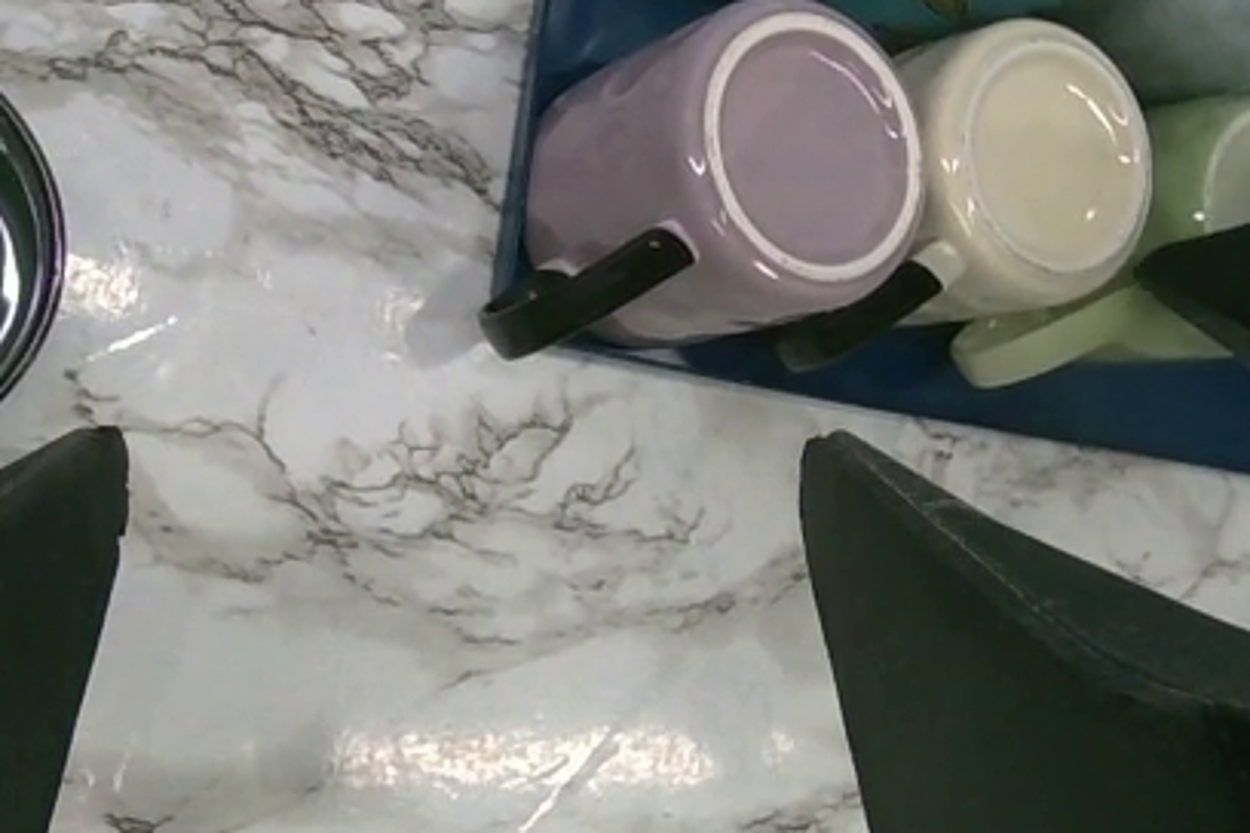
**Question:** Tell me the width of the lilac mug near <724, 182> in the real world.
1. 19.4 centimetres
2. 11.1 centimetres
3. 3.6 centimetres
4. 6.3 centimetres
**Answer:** 2

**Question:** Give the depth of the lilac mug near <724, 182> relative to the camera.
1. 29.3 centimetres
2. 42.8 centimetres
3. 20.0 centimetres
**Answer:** 1

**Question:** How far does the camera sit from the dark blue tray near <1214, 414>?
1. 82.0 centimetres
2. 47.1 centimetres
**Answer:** 2

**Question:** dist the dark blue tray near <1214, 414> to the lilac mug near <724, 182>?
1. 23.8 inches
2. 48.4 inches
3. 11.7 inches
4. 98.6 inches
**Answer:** 3

